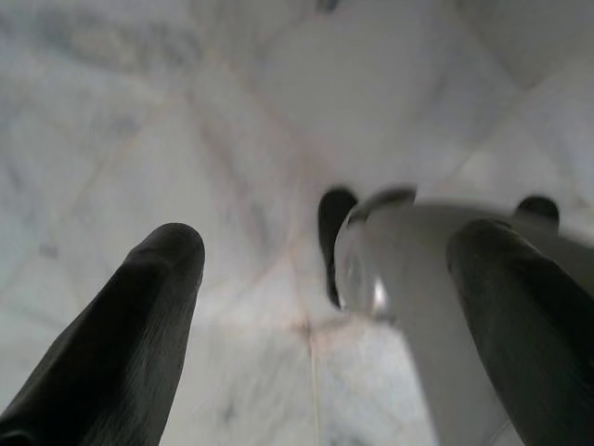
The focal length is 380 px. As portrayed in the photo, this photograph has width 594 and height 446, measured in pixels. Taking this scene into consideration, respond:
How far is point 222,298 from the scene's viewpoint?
1.996 feet

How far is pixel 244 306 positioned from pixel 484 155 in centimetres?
43.7

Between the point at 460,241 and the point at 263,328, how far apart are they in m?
0.551

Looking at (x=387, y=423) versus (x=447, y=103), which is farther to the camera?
(x=387, y=423)

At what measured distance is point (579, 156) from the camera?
564 mm

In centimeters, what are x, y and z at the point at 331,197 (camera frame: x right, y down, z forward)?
(4.8, -3.6, 57.9)

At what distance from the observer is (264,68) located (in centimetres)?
55.2

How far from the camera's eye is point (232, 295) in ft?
1.991

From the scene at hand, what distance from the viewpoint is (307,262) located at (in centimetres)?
59.5

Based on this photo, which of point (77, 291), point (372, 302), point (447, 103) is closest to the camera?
point (372, 302)

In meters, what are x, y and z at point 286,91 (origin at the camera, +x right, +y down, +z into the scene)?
(-0.021, -0.190, 0.556)

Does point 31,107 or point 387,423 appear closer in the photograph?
point 31,107

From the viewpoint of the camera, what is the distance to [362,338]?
0.610m

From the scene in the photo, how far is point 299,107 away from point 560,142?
0.392 meters

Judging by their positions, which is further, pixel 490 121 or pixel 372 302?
pixel 490 121

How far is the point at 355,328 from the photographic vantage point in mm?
608

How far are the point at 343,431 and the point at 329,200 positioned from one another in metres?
0.392

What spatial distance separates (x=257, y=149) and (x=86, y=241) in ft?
1.024

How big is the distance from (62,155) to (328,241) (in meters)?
0.431

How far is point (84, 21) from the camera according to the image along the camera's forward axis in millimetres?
552

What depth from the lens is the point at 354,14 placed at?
538mm

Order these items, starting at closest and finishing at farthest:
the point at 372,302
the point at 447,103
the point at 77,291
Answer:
the point at 372,302 < the point at 447,103 < the point at 77,291

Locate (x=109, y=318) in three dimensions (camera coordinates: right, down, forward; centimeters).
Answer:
(-3.2, 1.6, 6.3)
